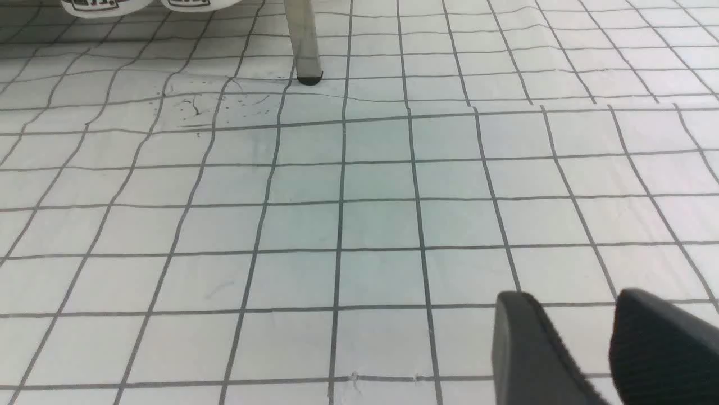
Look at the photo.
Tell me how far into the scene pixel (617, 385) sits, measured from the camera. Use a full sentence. Pixel (617, 385) is at a depth of 4.5 inches.
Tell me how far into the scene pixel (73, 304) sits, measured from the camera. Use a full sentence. Pixel (73, 304) is at a depth of 10.7 inches.
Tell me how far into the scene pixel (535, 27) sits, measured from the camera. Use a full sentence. Pixel (535, 27) is at a depth of 19.3 inches.
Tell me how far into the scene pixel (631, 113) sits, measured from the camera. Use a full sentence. Pixel (631, 113) is at a depth of 14.9 inches.
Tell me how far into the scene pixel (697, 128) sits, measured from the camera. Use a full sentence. Pixel (697, 128) is at a depth of 14.2 inches.
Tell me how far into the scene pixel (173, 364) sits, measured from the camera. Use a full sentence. Pixel (173, 364) is at a depth of 9.6 inches.
